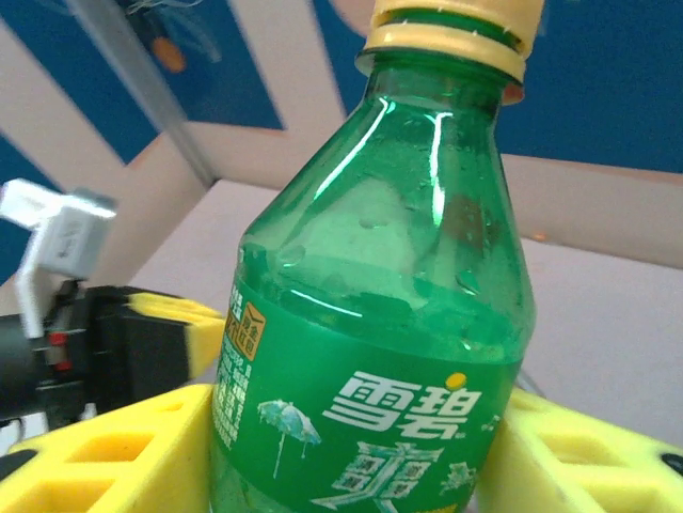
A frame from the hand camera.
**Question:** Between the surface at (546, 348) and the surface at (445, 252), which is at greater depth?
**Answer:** The surface at (546, 348)

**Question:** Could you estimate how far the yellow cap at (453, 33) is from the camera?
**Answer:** 7.3 centimeters

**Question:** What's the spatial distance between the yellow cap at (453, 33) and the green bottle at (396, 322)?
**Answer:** 5.1 centimeters

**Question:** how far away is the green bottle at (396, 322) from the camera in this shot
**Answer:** 6.2 centimeters

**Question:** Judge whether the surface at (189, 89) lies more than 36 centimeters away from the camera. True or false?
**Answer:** True

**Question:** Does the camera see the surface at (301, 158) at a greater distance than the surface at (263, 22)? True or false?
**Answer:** True

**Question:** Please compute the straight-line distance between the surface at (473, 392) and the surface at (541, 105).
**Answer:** 46.8 centimeters

